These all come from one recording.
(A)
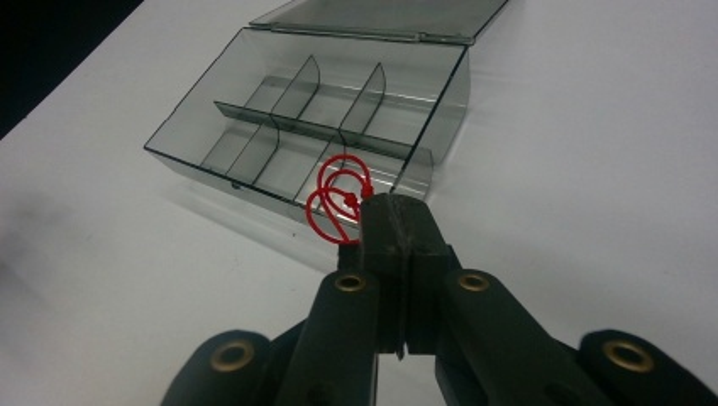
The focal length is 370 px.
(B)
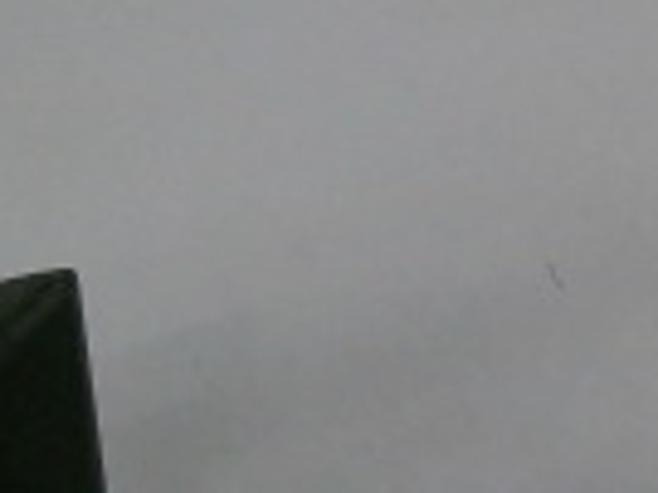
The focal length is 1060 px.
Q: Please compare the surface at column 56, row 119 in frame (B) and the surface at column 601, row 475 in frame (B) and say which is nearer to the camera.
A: the surface at column 601, row 475 in frame (B)
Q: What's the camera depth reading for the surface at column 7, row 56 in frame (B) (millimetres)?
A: about 175 mm
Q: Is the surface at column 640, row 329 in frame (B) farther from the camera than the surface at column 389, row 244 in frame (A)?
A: yes
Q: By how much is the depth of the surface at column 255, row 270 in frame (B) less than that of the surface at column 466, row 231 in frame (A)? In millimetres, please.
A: 41 mm
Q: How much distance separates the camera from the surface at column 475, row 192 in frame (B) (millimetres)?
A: about 166 mm
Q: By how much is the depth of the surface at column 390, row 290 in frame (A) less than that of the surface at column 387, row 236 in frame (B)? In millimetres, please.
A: 80 mm
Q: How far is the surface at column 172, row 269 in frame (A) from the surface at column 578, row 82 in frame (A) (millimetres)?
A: about 284 mm
